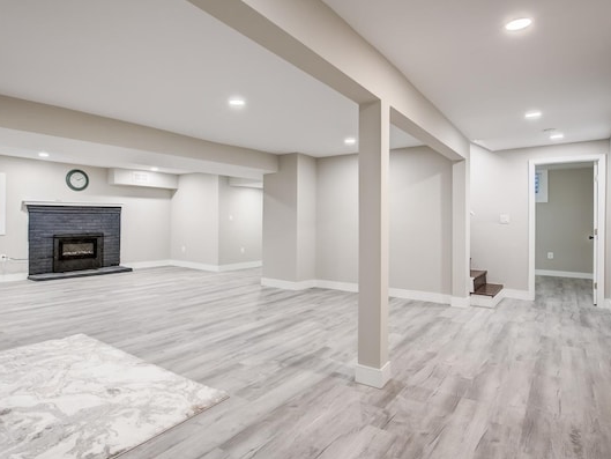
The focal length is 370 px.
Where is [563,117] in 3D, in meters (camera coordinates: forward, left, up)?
(4.30, -2.87, 1.26)

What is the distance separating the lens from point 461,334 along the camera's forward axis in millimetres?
4148

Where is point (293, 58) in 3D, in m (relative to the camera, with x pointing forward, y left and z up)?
(2.04, 0.07, 0.95)

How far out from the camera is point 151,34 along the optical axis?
2321mm

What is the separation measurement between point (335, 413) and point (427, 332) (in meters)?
2.13

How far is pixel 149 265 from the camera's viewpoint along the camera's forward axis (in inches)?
358

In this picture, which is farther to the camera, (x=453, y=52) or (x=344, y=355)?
(x=344, y=355)

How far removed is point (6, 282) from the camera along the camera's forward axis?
663cm

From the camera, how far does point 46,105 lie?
3646 mm

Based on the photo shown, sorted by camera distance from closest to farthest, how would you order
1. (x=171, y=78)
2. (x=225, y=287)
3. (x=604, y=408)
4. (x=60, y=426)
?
(x=60, y=426)
(x=604, y=408)
(x=171, y=78)
(x=225, y=287)

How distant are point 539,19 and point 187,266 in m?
8.52

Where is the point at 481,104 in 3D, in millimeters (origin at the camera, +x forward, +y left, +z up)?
(3838, -1766, 1264)

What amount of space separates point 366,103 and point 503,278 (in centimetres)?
460

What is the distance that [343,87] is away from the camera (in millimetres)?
2477

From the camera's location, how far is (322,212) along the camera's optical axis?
6893mm

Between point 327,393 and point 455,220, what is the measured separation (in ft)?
11.9

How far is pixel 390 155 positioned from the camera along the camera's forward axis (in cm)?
615

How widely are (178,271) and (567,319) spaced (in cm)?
733

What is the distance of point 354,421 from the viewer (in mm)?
2312

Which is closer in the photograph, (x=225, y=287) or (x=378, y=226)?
(x=378, y=226)

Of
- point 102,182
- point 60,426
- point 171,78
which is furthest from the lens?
point 102,182

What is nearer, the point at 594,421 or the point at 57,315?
the point at 594,421

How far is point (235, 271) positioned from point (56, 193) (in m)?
4.14
